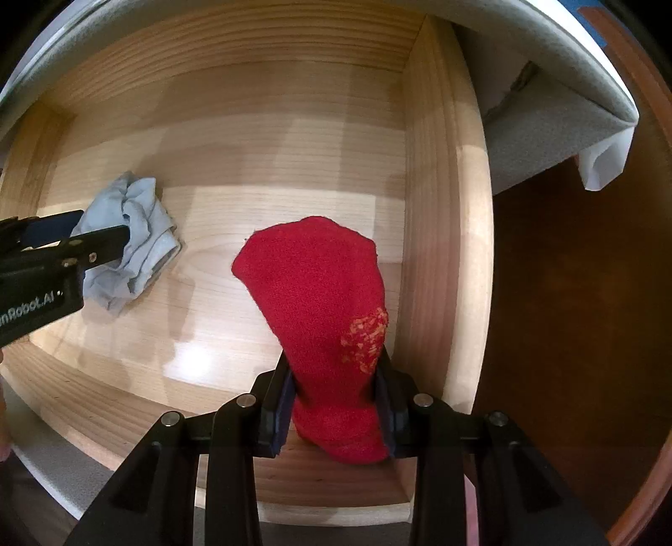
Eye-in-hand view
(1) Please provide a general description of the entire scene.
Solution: A light wooden box or tray with rounded sides contains a red fabric item, which resembles a sock, and a crumpled light grey cloth. Black gripper jaws reach in from the bottom edge around the red item, while another black gripper is beside the grey cloth at the left. Grey fabric surrounds part of the box, and a dark brown wooden surface is visible at the right.
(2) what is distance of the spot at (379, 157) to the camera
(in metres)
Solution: about 0.163 metres
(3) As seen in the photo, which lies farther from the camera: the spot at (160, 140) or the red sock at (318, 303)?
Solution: the spot at (160, 140)
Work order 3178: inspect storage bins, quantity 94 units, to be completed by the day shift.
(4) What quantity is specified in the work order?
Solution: 94 units
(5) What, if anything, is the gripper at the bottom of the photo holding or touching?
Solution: A red, sock-like fabric item.
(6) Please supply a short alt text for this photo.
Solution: Two black grippers handle red and grey fabric items in a light wooden box.
